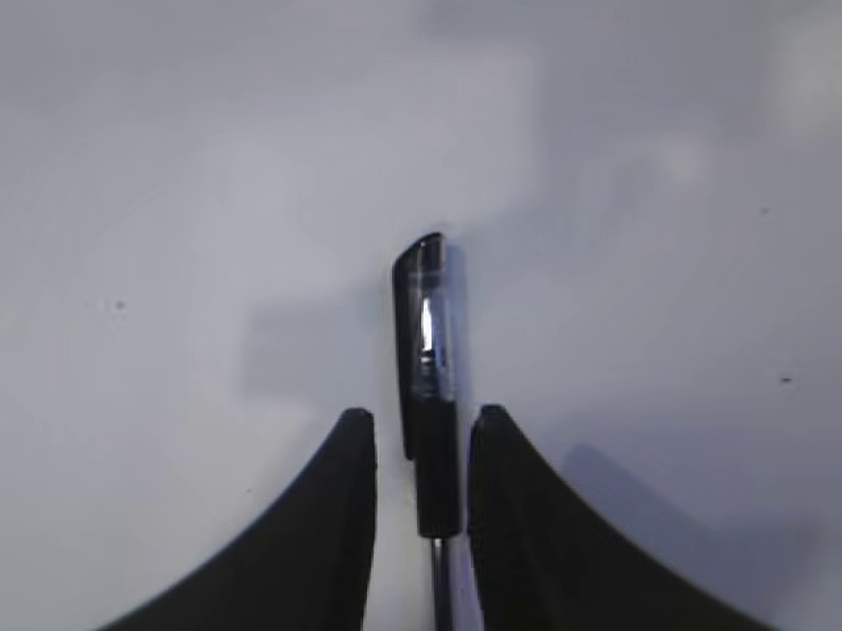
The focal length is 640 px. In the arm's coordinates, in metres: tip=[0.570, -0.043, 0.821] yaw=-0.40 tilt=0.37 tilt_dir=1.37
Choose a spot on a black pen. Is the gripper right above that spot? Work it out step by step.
Black pen: pixel (419, 272)
Where the gripper would land: (424, 393)
Gap right in the picture ≈ -0.001 m
Gap up in the picture ≈ 0.028 m
Picture right, in the arm's axes = (cos(yaw), sin(yaw)) = (cos(-0.40), sin(-0.40)) = (0.921, -0.389)
Picture up, in the arm's axes = (-sin(yaw), cos(yaw)) = (0.389, 0.921)
Move = gap right × picture right + gap up × picture up = -0.001 × (0.921, -0.389) + 0.028 × (0.389, 0.921) = (0.010, 0.026) m
Goal = tip + move = (0.570, -0.043) + (0.010, 0.026) = (0.580, -0.017) m
Distance to move = √(0.010² + 0.026²) = 0.028 m
Lined up (within 0.02 m)? 0.028 ≥ 0.02, so no
